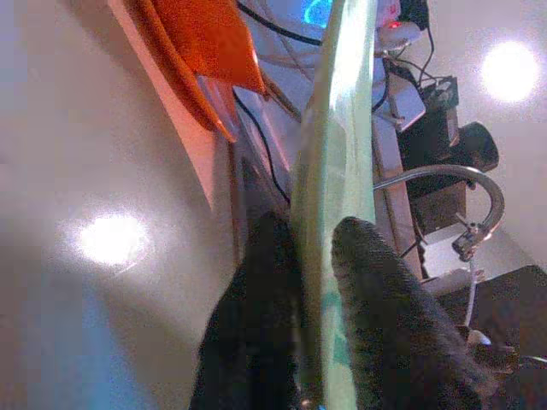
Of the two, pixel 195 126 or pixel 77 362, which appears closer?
pixel 77 362

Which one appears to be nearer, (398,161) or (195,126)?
(195,126)

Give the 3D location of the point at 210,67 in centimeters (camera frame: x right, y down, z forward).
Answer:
(-5.4, -11.3, 28.4)

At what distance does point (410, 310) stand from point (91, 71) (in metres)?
0.16

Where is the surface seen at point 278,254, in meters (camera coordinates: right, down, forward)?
(0.000, 0.011, 0.076)

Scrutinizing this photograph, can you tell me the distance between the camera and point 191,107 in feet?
0.93

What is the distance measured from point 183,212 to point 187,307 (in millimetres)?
55

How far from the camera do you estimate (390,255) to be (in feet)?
0.25

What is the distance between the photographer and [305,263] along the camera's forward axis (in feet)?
0.27

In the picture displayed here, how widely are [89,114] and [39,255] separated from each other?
68 millimetres

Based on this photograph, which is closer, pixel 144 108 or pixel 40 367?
pixel 40 367

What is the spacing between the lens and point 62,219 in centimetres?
10.3

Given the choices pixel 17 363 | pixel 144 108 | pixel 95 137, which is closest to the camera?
pixel 17 363

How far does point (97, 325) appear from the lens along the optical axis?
0.336 feet

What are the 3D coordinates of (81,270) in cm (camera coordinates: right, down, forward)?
(-5.8, 2.0, 10.4)

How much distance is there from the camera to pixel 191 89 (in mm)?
274

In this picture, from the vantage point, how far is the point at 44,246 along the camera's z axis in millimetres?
93

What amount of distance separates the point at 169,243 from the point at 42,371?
0.272 feet

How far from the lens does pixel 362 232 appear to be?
0.273ft

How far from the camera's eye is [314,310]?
8.0 centimetres

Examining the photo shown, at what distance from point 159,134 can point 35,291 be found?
12.9cm

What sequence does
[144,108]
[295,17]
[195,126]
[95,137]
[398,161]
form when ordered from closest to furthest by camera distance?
[95,137], [144,108], [195,126], [295,17], [398,161]
